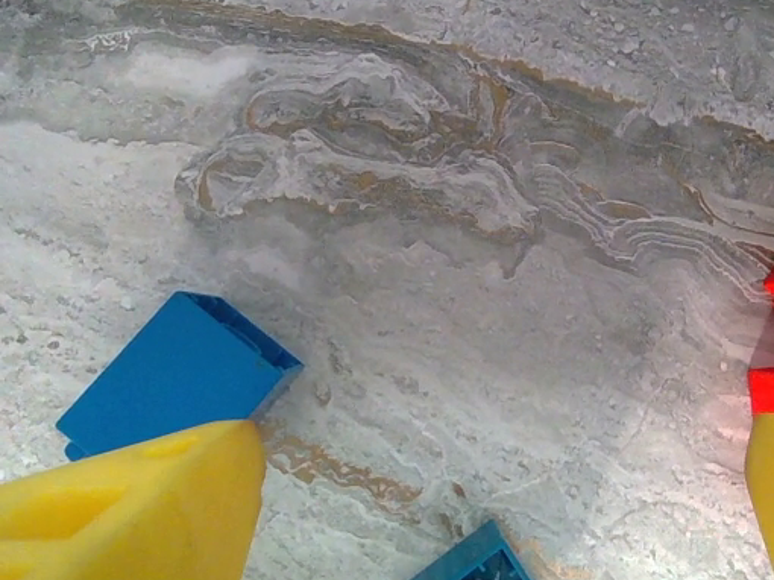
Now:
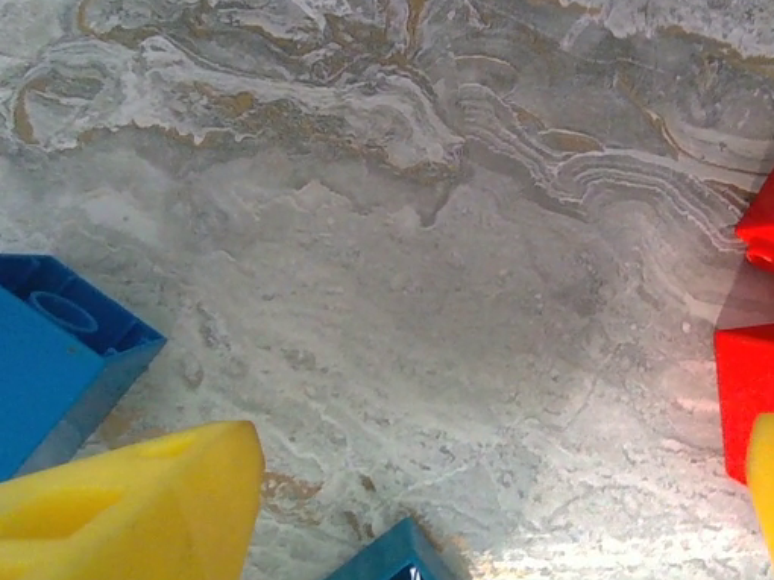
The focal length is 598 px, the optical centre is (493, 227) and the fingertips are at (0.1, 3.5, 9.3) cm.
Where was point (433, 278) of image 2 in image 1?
[513, 321]
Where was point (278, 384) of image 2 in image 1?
[389, 405]
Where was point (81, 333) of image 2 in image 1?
[260, 353]
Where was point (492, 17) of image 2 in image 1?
[559, 111]
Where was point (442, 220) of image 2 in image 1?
[520, 274]
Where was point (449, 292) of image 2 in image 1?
[526, 332]
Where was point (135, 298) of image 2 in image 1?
[281, 331]
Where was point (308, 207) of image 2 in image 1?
[415, 261]
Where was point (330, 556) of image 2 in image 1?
[427, 551]
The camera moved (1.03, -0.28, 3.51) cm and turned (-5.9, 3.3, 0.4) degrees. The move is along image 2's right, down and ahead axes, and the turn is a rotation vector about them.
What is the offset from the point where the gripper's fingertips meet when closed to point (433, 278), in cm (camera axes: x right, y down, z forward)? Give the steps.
In image 1: (513, 321)
Lens distortion: small
With the camera's turn undone = (513, 321) rotated by (5.9, -3.3, -0.4) degrees = (479, 259)
Shift in x = 479 − 433 = 46 px
Pixels from centre = 479 − 493 = -14 px
Depth = (focal length × move right − pixels from centre × move ahead) / shift = (598 × 1.03 − (-14) × 3.51) / 46 = (615.94 − (-49.14)) / 46 = 665.08 / 46 = 14.5 cm
Right of the camera = (x − centre x) × depth / focal length = (433 − 493) × 14.5 / 598 = -1.5 cm
Down from the camera = (y − centre y) × depth / focal length = (278 − 227) × 14.5 / 598 = 1.2 cm
From the fingertips = (right, down, depth) − fingertips = (-1.5, 1.2, 14.5) − (0.1, 3.5, 9.3) = (-1.6, -2.3, 5.2) cm
Between the fingers? no
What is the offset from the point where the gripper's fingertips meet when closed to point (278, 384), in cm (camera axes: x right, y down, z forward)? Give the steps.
In image 1: (389, 405)
Lens distortion: small
With the camera's turn undone = (389, 405) rotated by (5.9, -3.3, -0.4) degrees = (357, 342)
Shift in x = 357 − 278 = 79 px
Pixels from centre = 357 − 493 = -136 px
Depth = (focal length × move right − pixels from centre × move ahead) / shift = (598 × 1.03 − (-136) × 3.51) / 79 = (615.94 − (-477.36)) / 79 = 1093.3 / 79 = 13.8 cm
Right of the camera = (x − centre x) × depth / focal length = (278 − 493) × 13.8 / 598 = -5.0 cm
Down from the camera = (y − centre y) × depth / focal length = (384 − 227) × 13.8 / 598 = 3.6 cm
From the fingertips = (right, down, depth) − fingertips = (-5.0, 3.6, 13.8) − (0.1, 3.5, 9.3) = (-5.1, 0.1, 4.5) cm
Between the fingers? no
